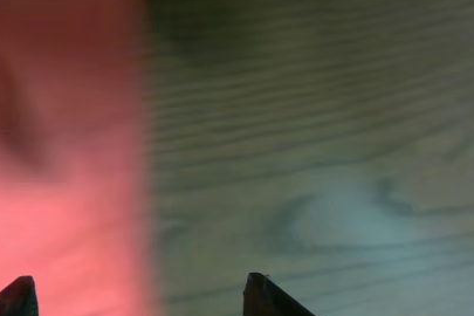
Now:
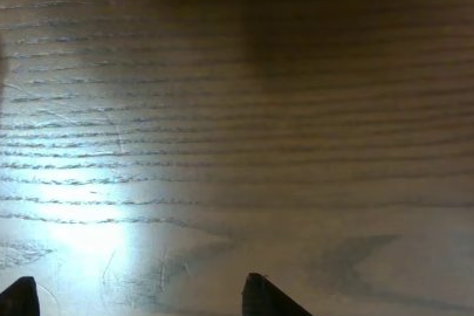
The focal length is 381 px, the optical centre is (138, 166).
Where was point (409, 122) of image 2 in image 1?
[309, 95]
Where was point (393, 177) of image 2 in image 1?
[305, 144]
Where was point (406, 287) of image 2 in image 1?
[329, 240]
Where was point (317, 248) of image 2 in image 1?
[255, 218]
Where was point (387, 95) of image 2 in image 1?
[290, 73]
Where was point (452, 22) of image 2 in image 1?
[326, 9]
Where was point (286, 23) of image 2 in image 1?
[201, 17]
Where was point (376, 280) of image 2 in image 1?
[305, 239]
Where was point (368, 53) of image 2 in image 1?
[269, 38]
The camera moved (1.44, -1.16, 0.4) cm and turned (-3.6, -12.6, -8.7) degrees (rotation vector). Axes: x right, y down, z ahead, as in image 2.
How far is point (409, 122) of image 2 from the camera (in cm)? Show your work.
Match in image 1: (309, 95)
Lens distortion: small
With the camera's turn undone = (309, 95) rotated by (3.6, 12.6, 8.7) degrees = (438, 96)
Disparity in x = 438 - 409 = 29 px
Pixels from centre = 438 - 138 = 300 px
Depth = (focal length · move right - pixels from centre · move ahead) / disparity = (381 · 1.44 - 300 · 0.4) / 29 = (548.64 - 120) / 29 = 428.64 / 29 = 14.8 cm
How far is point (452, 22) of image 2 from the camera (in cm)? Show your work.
Match in image 1: (326, 9)
Lens distortion: small
With the camera's turn undone = (326, 9) rotated by (3.6, 12.6, 8.7) degrees = (483, -5)
Disparity in x = 483 - 452 = 31 px
Pixels from centre = 483 - 138 = 345 px
Depth = (focal length · move right - pixels from centre · move ahead) / disparity = (381 · 1.44 - 345 · 0.4) / 31 = (548.64 - 138) / 31 = 410.64 / 31 = 13.2 cm
